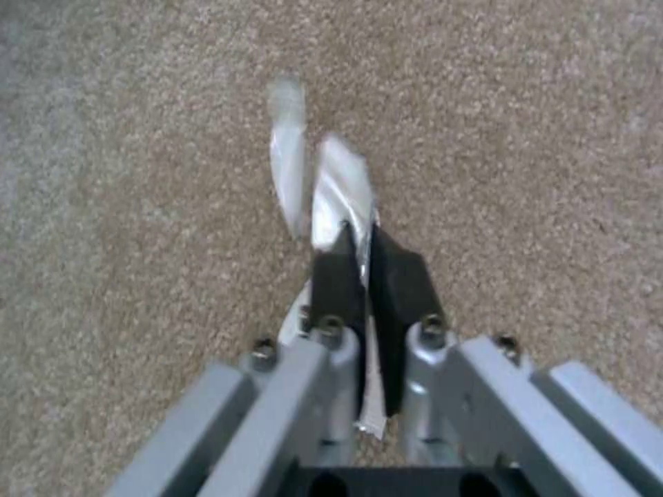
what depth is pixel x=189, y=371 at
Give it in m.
Roughly 0.140 meters.

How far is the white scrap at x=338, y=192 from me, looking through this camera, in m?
0.135 meters or so.

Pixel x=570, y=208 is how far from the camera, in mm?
Somewhere near 127 millimeters.

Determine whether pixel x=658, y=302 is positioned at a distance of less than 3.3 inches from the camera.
no

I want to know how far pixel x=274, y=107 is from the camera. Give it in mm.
162 millimeters from the camera.

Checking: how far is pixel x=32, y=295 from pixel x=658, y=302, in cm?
It's about 26.4 centimeters.

